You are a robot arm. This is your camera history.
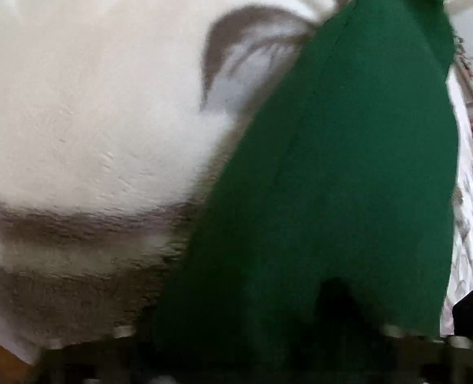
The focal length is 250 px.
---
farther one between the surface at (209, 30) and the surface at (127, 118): the surface at (209, 30)
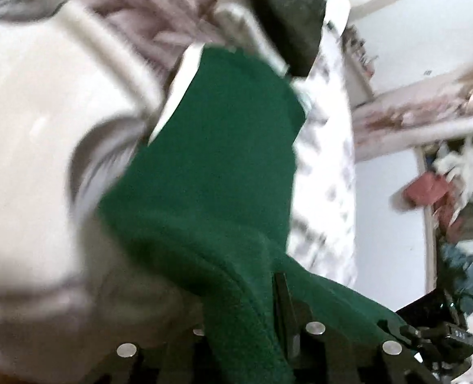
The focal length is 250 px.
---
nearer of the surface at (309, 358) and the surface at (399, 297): the surface at (309, 358)
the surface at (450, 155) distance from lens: 45.8 in
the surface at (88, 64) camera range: 9.2 in
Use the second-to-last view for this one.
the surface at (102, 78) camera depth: 4.1 in
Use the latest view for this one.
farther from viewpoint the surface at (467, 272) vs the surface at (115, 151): the surface at (467, 272)
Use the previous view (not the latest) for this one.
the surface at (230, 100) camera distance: 5.2 in
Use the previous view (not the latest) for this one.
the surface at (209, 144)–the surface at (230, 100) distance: 1.2 in
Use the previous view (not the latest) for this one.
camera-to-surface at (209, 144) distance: 4.9 in
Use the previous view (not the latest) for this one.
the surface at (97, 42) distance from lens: 4.1 in
